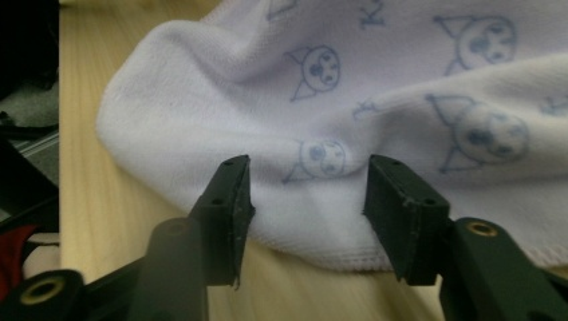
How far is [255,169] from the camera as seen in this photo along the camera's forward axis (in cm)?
11.4

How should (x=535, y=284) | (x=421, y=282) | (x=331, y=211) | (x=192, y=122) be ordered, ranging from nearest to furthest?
(x=535, y=284) < (x=421, y=282) < (x=331, y=211) < (x=192, y=122)

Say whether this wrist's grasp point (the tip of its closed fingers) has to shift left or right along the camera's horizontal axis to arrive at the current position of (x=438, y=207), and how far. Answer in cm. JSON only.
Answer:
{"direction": "right", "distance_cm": 2.8}

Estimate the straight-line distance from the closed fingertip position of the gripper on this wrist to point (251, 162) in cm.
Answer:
2.2

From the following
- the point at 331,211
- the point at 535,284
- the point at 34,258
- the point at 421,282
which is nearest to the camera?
the point at 535,284

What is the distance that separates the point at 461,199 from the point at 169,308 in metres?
0.10

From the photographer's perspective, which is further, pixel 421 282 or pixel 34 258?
pixel 34 258

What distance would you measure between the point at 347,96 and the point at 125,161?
0.11 metres

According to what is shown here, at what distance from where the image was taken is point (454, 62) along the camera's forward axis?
0.12 meters

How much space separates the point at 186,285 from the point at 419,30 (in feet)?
0.42

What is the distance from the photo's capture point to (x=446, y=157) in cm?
9.9

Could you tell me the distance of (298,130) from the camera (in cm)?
12.7

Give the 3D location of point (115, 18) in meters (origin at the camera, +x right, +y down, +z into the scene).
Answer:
(-0.133, -0.113, 0.229)

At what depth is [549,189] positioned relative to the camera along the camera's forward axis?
0.09 meters

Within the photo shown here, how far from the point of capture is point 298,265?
0.306 feet

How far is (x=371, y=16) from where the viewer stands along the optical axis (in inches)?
4.89

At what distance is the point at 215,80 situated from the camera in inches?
5.92

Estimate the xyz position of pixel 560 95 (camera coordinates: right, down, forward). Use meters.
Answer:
(0.092, -0.022, 0.097)

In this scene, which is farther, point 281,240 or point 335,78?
point 335,78

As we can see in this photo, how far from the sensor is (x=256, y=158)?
0.371 ft

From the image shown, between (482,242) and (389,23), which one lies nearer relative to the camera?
(482,242)

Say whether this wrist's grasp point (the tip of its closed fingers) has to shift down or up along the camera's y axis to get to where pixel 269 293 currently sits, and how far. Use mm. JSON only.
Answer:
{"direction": "down", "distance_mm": 45}

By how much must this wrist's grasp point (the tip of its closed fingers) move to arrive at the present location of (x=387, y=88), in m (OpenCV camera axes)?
(0.036, -0.037, 0.012)

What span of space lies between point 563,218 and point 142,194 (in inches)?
6.16

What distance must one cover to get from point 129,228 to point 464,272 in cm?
12.5

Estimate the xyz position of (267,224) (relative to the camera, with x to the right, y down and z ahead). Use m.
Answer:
(-0.005, 0.021, 0.098)

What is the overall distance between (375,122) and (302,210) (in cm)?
4.2
